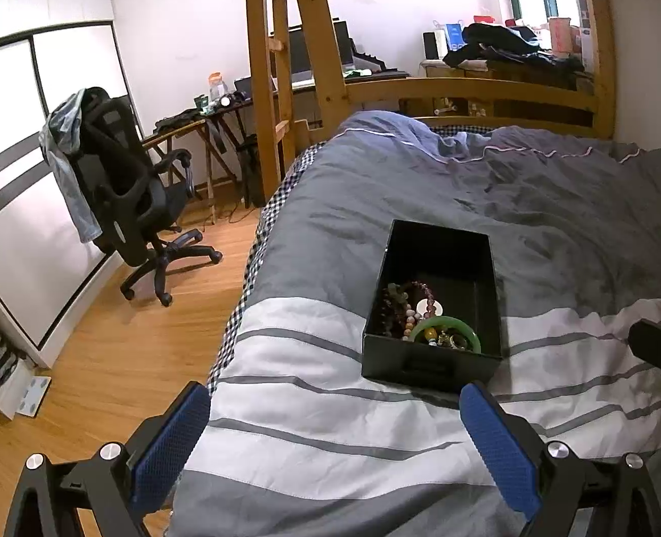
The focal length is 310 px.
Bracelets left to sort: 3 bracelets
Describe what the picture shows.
A gripper is held over a bed with a grey and white striped cover, on which an open black container holds beaded jewellery and a green ring, with a chair and a desk in the background.
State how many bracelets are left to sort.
3 bracelets
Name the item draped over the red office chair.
The office chair is black, not red, and a light grey-blue garment is draped over it.
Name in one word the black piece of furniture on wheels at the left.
Chair
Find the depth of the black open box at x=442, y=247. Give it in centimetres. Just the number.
35.9
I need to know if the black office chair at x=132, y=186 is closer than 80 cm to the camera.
no
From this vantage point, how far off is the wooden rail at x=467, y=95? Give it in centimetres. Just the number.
86.9
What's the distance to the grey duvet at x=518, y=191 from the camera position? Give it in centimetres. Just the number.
49.3
